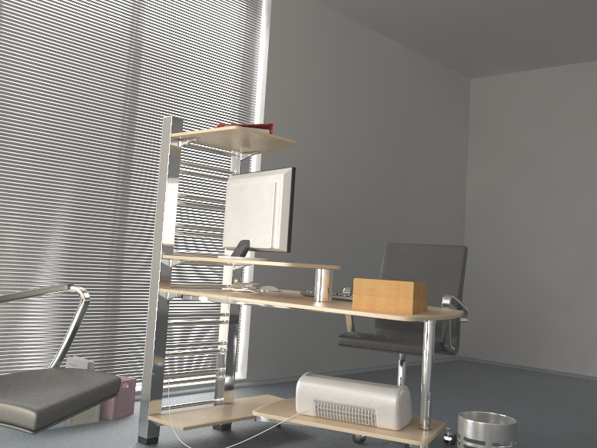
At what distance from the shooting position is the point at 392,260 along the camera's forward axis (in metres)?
4.00

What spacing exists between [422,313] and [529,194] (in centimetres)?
470

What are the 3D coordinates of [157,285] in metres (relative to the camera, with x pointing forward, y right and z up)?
(3.25, -0.67, -0.29)

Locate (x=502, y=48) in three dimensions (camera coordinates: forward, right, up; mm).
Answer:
(6299, 1899, 1628)

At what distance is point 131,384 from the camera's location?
3.80 metres

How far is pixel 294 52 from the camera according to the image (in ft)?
17.2

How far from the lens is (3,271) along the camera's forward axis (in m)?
3.63

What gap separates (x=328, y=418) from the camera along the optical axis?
2.72m

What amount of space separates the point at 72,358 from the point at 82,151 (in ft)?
3.88

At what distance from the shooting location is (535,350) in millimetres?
6652

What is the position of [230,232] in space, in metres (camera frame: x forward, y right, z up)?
(3.26, -0.32, -0.04)

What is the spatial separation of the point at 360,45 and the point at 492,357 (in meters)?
3.40

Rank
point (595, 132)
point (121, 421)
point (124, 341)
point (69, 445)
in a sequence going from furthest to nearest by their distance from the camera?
1. point (595, 132)
2. point (124, 341)
3. point (121, 421)
4. point (69, 445)

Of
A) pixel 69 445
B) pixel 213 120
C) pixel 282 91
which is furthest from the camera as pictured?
pixel 282 91

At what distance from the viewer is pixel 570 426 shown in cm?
421

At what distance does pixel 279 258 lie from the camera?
512 centimetres

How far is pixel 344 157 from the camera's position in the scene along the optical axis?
5701 mm

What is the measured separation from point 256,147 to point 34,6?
1.52m

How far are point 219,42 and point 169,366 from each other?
2.23m

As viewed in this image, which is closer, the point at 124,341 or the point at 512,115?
the point at 124,341

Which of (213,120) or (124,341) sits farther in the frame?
(213,120)

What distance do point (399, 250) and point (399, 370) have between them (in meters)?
0.72

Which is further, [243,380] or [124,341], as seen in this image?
[243,380]
